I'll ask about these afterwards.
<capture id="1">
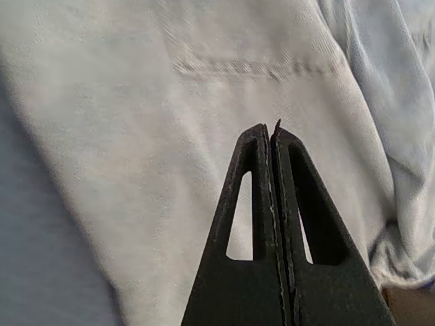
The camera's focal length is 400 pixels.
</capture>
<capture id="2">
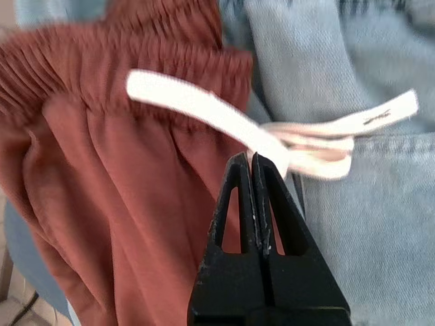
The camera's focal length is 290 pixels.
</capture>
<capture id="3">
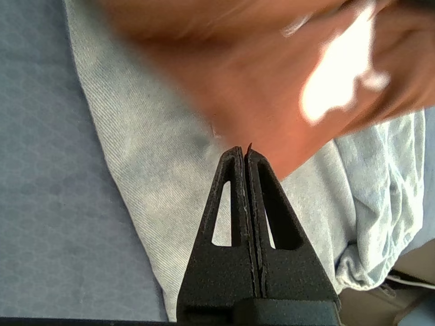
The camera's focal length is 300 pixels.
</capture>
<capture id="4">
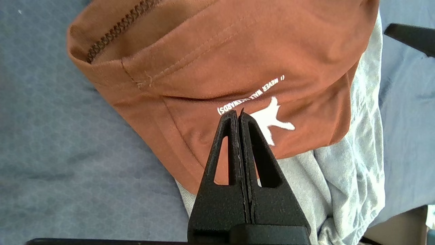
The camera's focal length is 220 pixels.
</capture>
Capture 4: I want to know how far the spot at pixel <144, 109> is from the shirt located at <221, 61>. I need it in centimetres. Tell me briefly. 6.8 cm
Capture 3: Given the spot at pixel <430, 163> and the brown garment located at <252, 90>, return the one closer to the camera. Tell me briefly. It's the brown garment located at <252, 90>.
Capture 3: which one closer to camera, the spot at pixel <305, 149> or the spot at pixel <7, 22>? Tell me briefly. It's the spot at pixel <7, 22>.
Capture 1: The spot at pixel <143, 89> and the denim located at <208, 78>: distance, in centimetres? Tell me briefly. Close to 3.9 cm.
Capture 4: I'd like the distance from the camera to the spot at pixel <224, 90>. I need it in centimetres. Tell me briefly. About 18.1 cm from the camera.
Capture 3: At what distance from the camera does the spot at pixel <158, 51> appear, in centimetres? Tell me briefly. That's 16.3 cm.
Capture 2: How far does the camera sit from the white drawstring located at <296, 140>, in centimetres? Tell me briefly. That's 15.9 cm.
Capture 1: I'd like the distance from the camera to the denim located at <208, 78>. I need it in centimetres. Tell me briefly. It's about 21.1 cm away.
